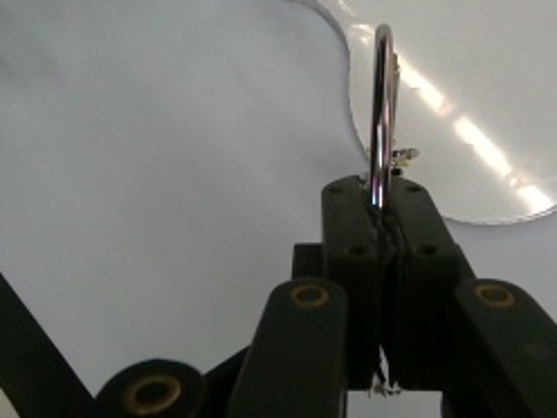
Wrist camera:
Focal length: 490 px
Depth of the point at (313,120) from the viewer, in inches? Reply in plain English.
In camera coordinates, the point at (313,120) has a depth of 12.5 in.

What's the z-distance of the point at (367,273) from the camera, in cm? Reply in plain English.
The depth of the point at (367,273) is 8.1 cm.

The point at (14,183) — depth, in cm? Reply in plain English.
Relative to the camera, the point at (14,183) sits at a depth of 37.3 cm.

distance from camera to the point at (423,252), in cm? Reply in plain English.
The z-distance from the camera to the point at (423,252) is 8.3 cm.

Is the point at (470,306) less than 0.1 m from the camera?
Yes

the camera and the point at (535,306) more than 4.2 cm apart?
Yes

